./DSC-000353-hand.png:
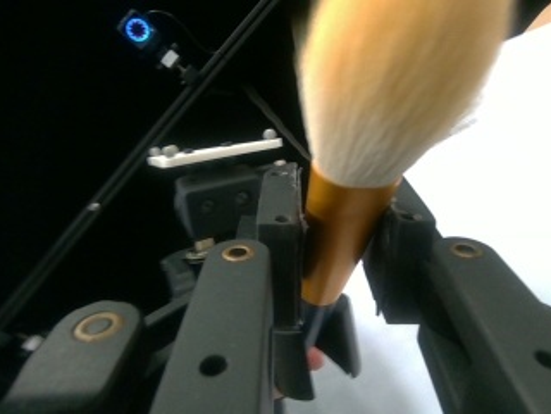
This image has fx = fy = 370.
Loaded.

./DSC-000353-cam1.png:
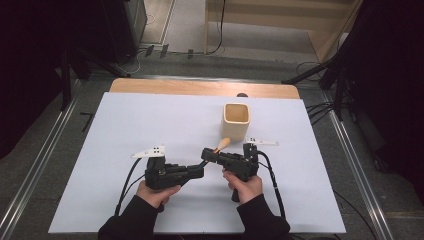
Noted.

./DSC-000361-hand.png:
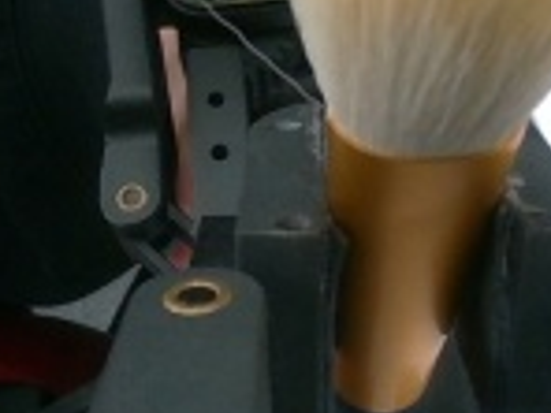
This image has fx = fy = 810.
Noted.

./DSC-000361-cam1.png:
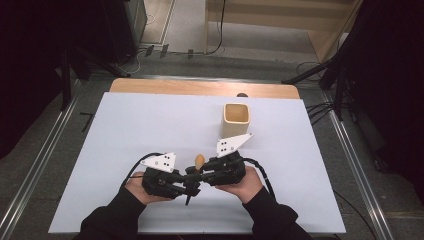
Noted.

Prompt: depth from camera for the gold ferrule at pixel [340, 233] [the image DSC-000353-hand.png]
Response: 9.1 centimetres

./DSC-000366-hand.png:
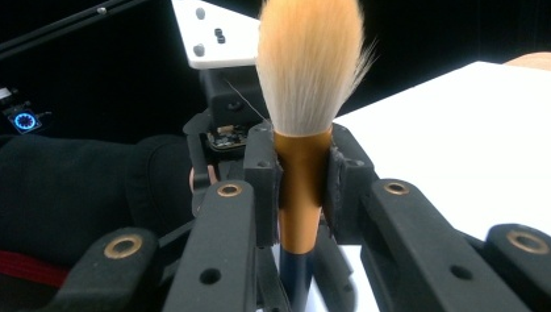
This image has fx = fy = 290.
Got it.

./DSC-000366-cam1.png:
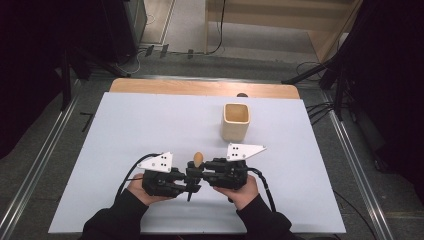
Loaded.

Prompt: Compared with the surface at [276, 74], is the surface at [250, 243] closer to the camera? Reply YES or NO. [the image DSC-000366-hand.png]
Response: YES

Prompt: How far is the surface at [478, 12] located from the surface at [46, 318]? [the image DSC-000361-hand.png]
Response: 31.0 centimetres

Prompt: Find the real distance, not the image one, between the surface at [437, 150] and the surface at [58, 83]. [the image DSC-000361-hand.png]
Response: 20.3 centimetres

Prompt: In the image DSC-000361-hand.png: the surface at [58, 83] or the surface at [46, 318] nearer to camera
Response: The surface at [58, 83]

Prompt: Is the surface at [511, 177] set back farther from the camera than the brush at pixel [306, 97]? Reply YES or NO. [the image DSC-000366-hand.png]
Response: YES

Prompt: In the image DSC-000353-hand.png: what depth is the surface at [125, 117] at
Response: 95.6 centimetres

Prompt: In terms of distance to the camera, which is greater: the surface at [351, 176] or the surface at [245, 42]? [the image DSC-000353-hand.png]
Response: The surface at [245, 42]

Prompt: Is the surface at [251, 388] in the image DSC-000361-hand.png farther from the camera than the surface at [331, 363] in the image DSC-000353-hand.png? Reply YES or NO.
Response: NO

